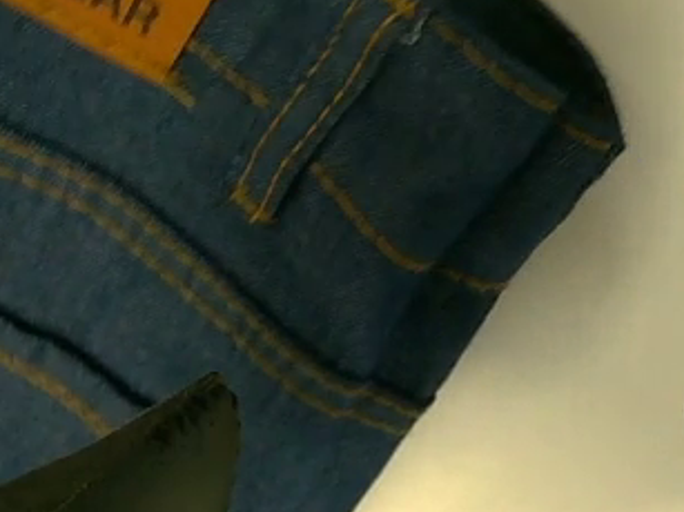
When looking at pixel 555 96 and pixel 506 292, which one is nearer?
pixel 555 96

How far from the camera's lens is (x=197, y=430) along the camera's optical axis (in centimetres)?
13.1

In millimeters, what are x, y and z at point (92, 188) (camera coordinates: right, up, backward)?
(-46, 13, -171)

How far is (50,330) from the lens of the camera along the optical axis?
0.631 feet

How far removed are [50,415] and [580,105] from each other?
0.452ft

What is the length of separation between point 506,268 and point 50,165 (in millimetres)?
85

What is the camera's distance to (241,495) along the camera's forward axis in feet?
0.649

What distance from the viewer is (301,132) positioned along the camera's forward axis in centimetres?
14.7

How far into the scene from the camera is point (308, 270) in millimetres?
160

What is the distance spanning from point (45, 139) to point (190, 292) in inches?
1.48

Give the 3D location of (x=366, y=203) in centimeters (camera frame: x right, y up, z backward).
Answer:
(0.4, 0.9, -14.7)

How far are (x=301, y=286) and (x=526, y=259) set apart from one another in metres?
0.041

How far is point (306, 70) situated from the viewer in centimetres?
14.2

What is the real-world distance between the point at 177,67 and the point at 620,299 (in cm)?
9.1

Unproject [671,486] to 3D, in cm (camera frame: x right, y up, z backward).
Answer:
(7.1, -5.0, -18.7)

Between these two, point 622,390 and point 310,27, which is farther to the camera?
point 622,390

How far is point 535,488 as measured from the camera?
19.5cm

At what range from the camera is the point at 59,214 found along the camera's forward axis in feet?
0.575

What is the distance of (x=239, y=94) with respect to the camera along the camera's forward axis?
151 millimetres

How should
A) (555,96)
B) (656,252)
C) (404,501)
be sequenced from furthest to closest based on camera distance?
(404,501), (656,252), (555,96)

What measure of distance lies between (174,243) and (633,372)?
0.307ft

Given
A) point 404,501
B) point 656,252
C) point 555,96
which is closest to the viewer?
point 555,96

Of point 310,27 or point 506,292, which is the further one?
point 506,292
